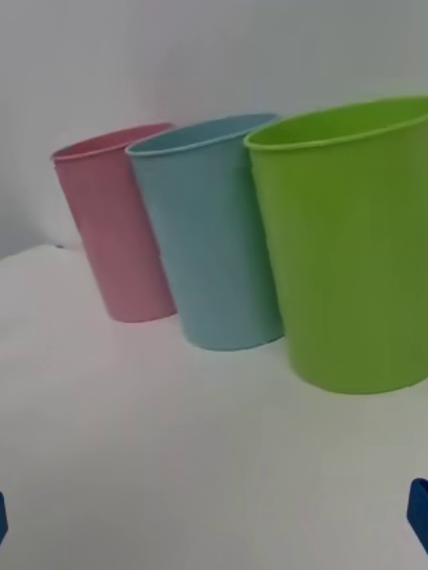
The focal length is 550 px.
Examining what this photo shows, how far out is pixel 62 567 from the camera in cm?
35.9

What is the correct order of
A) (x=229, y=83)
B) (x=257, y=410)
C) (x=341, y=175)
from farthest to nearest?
(x=229, y=83) > (x=257, y=410) > (x=341, y=175)

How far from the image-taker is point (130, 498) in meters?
0.412

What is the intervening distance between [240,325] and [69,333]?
0.888 ft

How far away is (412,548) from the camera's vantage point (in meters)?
0.321

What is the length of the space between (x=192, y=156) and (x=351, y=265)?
0.182m

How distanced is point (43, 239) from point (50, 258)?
0.438 feet

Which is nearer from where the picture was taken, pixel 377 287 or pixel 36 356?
pixel 377 287

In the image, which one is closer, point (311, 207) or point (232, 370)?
point (311, 207)

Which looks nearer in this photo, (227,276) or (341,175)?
(341,175)

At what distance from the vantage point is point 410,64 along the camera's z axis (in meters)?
0.511

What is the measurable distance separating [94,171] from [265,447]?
37.6 cm

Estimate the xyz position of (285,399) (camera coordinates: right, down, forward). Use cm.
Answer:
(6.6, 10.6, 49.5)

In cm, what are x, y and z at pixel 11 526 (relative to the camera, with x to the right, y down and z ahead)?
(-16.1, 19.2, 40.8)

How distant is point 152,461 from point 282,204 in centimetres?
23.8

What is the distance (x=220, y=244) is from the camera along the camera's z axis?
1.798ft

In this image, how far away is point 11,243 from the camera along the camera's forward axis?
133.2cm

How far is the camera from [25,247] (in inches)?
50.34

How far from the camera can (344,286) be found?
0.440 m

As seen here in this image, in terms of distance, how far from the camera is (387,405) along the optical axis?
1.499ft

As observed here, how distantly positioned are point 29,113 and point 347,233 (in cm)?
77.8

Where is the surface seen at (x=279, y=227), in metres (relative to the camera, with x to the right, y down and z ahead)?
(0.054, -0.047, 0.456)

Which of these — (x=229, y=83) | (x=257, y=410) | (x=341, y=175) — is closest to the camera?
(x=341, y=175)
